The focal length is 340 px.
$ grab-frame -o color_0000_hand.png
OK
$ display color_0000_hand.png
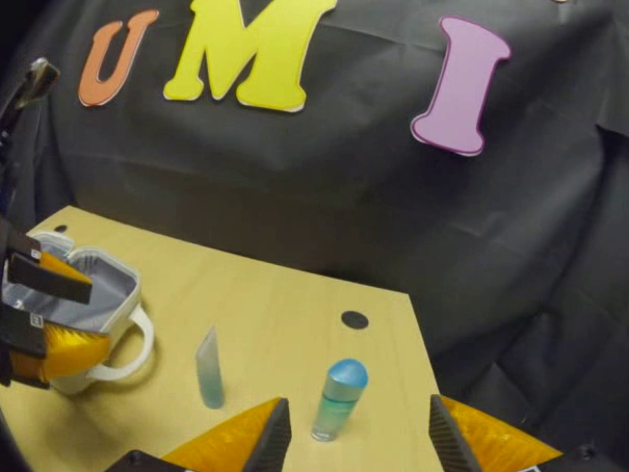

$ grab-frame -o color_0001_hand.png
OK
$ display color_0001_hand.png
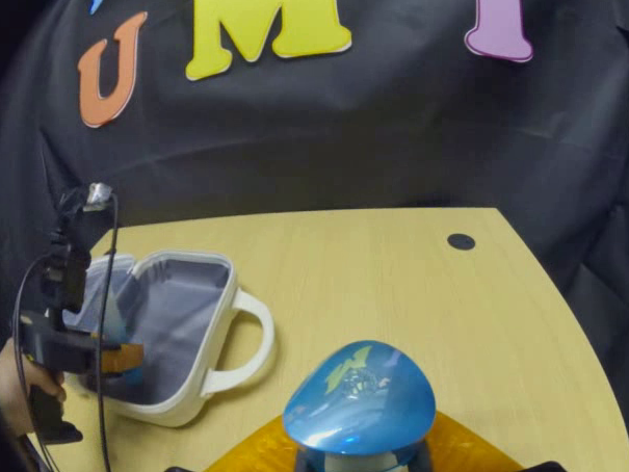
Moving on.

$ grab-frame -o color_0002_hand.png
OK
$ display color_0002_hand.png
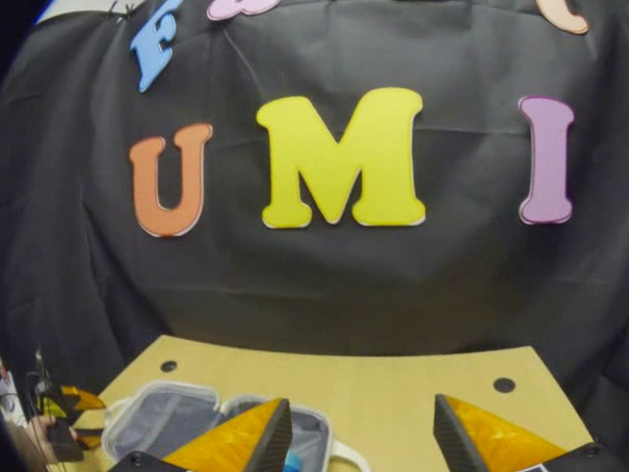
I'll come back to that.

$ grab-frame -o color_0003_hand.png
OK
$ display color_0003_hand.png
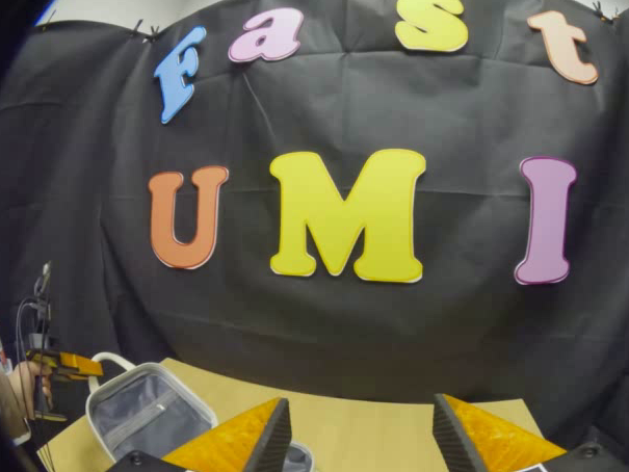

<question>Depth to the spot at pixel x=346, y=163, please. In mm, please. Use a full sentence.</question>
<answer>The spot at pixel x=346, y=163 sits 757mm from the camera.</answer>
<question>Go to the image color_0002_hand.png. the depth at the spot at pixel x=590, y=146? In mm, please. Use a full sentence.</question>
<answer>The range from the camera to the spot at pixel x=590, y=146 is 578mm.</answer>
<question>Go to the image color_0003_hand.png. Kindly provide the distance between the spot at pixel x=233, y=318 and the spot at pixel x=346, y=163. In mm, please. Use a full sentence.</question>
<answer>From the spot at pixel x=233, y=318 to the spot at pixel x=346, y=163 it is 546mm.</answer>
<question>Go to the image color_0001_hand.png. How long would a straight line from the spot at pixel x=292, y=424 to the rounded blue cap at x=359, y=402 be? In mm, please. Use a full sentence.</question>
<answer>Measured point to point, the spot at pixel x=292, y=424 and the rounded blue cap at x=359, y=402 are 21mm apart.</answer>
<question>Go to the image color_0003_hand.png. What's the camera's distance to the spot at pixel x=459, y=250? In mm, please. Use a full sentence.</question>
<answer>The estimated depth of the spot at pixel x=459, y=250 from the camera is 690mm.</answer>
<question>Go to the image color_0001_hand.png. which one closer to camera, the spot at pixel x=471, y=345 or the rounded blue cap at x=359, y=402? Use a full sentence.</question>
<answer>For the spot at pixel x=471, y=345 versus the rounded blue cap at x=359, y=402, closer to the camera is the rounded blue cap at x=359, y=402.</answer>
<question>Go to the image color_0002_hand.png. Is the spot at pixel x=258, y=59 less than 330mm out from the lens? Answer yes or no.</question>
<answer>no</answer>
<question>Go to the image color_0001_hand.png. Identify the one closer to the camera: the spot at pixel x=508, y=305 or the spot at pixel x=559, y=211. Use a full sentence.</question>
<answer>Looking at the spot at pixel x=508, y=305 and the spot at pixel x=559, y=211, what sits nearer the lens is the spot at pixel x=508, y=305.</answer>
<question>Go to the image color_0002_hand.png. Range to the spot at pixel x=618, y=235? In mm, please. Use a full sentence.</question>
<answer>From where the picture was taken, the spot at pixel x=618, y=235 is about 595mm away.</answer>
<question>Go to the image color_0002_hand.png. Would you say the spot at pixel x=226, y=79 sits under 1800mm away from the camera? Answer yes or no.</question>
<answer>yes</answer>
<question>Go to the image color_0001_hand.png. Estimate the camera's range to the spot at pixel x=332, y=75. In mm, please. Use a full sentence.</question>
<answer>From the lens, the spot at pixel x=332, y=75 is about 611mm away.</answer>
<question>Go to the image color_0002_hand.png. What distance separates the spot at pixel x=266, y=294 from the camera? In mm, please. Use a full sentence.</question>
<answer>Measured from the camera, the spot at pixel x=266, y=294 is 819mm away.</answer>
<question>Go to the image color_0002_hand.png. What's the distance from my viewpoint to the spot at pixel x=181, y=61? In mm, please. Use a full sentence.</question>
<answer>The camera depth at the spot at pixel x=181, y=61 is 782mm.</answer>
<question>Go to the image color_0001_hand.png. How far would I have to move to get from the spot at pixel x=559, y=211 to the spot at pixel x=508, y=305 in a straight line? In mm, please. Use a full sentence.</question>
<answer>The spot at pixel x=559, y=211 and the spot at pixel x=508, y=305 are 470mm apart.</answer>
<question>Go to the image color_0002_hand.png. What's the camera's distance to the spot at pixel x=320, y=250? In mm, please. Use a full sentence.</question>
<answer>Seen from the camera, the spot at pixel x=320, y=250 lies at a depth of 759mm.</answer>
